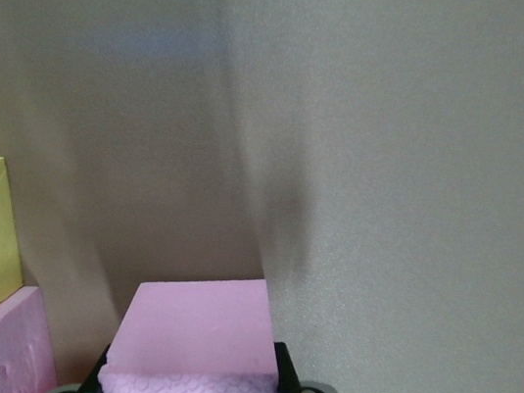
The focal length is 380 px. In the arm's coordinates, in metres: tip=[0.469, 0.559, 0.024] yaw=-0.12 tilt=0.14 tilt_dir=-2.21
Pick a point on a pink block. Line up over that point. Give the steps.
Pink block: at (196, 359)
Where the gripper would land: (196, 357)
Error right in the picture ≈ 0.005 m
Error up in the picture ≈ 0.023 m
Picture right, in the arm's axes = (cos(yaw), sin(yaw)) = (cos(-0.12), sin(-0.12)) = (0.993, -0.120)
Picture up, in the arm's axes = (-sin(yaw), cos(yaw)) = (0.120, 0.993)
Move = error right * picture right + error up * picture up = 0.005 * (0.993, -0.120) + 0.023 * (0.120, 0.993) = (0.008, 0.022) m
New position = tip + move = (0.469, 0.559) + (0.008, 0.022) = (0.477, 0.581) m
Distance to move = sqrt(0.008^2 + 0.022^2) = 0.023 m
Lined up already (within 0.02 m)? 0.023 >= 0.02, so no
